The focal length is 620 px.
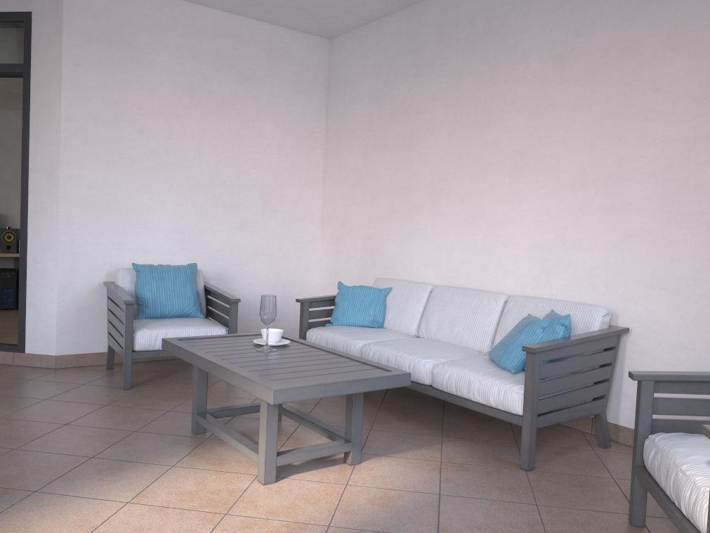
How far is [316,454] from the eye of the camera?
9.22 ft

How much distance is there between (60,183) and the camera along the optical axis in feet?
14.9

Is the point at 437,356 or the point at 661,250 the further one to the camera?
the point at 437,356

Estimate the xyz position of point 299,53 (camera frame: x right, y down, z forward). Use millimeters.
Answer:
(-503, -1932, 5641)

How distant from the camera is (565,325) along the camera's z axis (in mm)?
3140

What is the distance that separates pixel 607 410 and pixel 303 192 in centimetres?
330

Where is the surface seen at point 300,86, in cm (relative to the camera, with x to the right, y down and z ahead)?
(-49, -164, 567)

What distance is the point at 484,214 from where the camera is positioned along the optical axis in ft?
14.0

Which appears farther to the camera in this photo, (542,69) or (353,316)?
(353,316)

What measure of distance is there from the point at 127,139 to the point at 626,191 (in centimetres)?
358

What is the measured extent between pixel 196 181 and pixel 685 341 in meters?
3.75

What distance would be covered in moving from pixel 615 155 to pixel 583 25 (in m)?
0.81

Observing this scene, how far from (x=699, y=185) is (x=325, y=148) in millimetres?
3471

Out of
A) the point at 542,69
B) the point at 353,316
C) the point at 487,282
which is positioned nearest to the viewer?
the point at 542,69

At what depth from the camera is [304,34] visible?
5657mm

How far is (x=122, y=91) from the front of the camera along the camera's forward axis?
4760mm

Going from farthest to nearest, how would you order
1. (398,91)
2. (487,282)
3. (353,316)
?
(398,91) → (353,316) → (487,282)

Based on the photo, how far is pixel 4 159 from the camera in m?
8.54

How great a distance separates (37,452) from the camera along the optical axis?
9.59 ft

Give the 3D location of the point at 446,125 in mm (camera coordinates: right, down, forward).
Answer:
(674, -1032, 4563)

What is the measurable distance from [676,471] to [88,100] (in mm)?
4414

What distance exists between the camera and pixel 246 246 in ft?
17.9

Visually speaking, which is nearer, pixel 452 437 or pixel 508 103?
pixel 452 437
